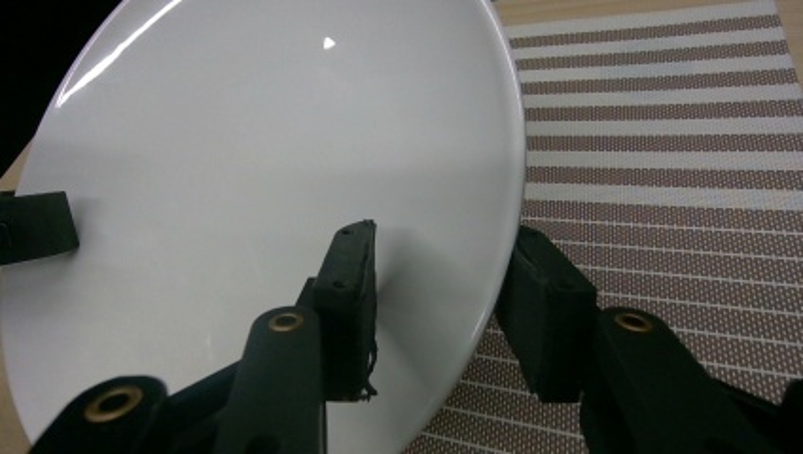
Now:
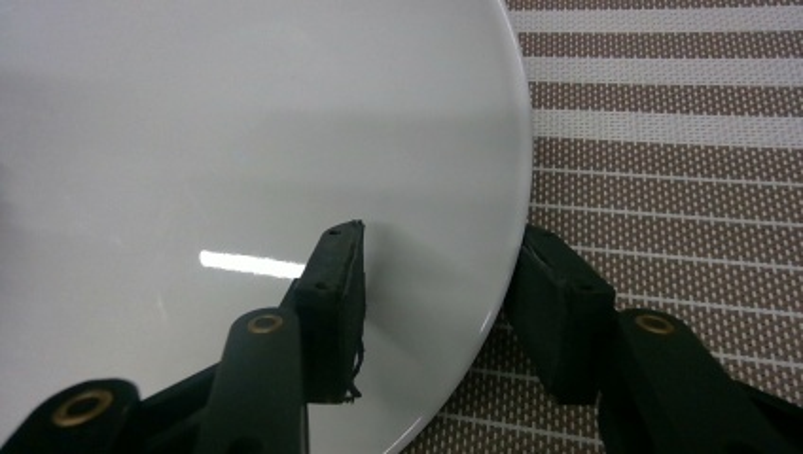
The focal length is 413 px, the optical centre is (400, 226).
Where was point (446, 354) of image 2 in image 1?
moved
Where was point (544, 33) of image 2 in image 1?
[568, 135]
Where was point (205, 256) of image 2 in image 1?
hidden
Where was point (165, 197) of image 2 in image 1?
hidden
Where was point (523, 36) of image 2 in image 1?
[554, 137]
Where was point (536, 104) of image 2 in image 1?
[562, 180]
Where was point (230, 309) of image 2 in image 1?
hidden
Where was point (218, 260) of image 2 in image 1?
hidden
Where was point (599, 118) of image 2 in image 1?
[602, 189]
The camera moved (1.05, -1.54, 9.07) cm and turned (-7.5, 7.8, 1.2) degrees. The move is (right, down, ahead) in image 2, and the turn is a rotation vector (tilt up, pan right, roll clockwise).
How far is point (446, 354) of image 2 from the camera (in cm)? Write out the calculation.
In image 1: it moved, so can't triangulate
Depth by eye ≈ 8.3 cm
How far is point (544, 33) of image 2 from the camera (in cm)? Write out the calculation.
In image 1: (568, 135)
Lens distortion: small
Without the rotation = (568, 135) rotated by (7.5, -7.8, -1.2) degrees = (508, 79)
Parallax in y = 79 - 33 = 46 px
Pixels from centre = 79 - 226 = -147 px
Depth = (focal length · move down - pixels from centre · move ahead) / parallax = (413 · (-1.54) - (-147) · 9.07) / 46 = (-636.02 - (-1333.29)) / 46 = 697.27 / 46 = 15.2 cm
